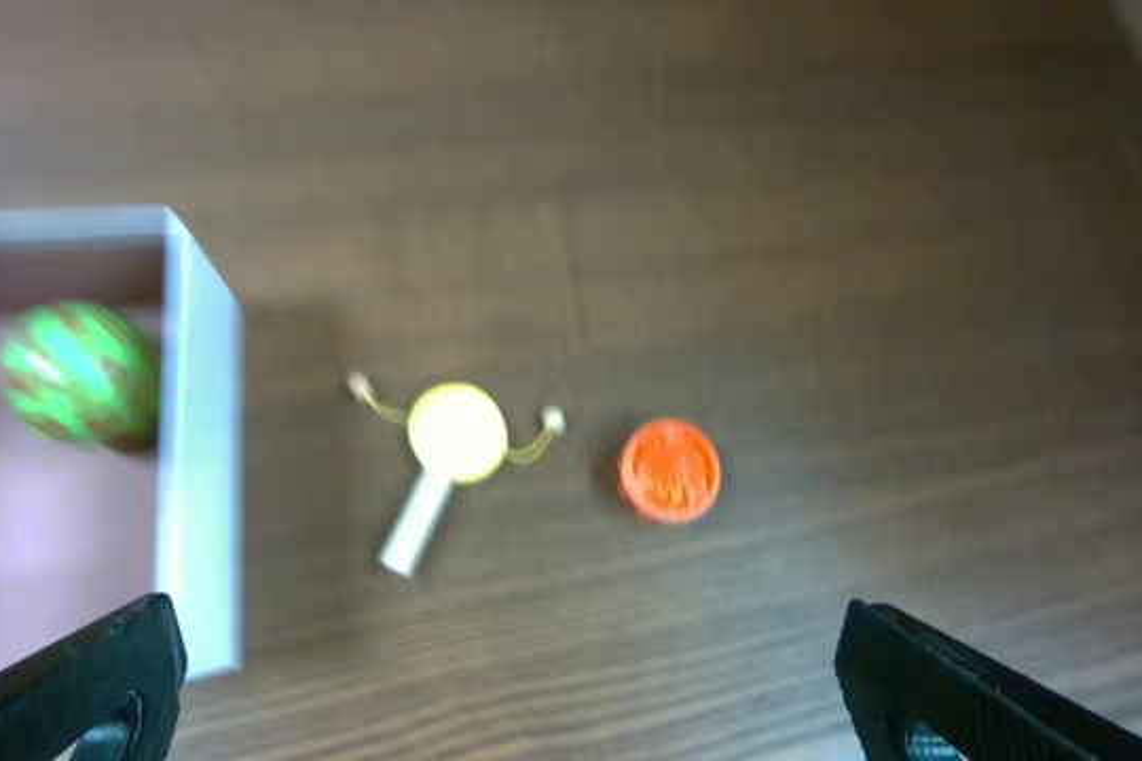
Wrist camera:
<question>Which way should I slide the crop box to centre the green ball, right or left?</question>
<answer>Left.</answer>
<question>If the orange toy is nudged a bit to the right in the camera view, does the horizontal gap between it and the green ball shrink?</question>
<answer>No.</answer>
